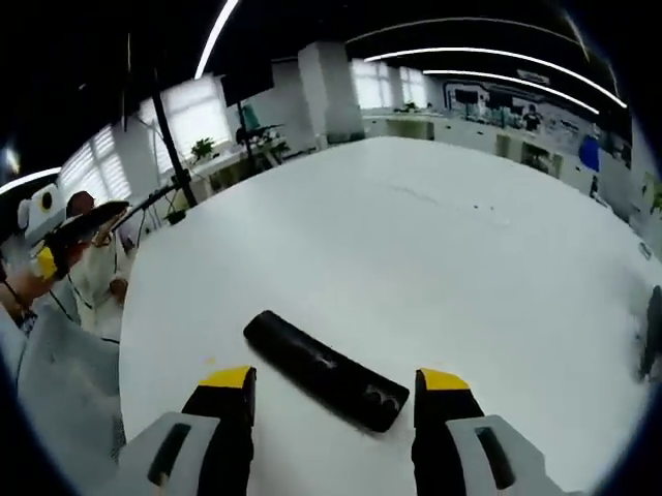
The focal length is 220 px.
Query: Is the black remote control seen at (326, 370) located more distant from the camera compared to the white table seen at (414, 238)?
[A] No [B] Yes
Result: A
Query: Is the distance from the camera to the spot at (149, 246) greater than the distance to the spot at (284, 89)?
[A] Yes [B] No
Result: B
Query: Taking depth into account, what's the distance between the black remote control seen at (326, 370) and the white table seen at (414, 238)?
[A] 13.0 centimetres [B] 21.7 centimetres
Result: B
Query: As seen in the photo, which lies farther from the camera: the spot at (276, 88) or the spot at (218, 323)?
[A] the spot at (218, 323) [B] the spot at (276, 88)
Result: B
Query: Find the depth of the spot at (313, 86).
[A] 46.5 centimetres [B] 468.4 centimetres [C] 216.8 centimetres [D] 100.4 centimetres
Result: C
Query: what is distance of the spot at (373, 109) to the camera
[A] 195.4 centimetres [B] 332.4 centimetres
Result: B
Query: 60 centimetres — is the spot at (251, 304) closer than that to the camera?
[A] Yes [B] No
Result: A
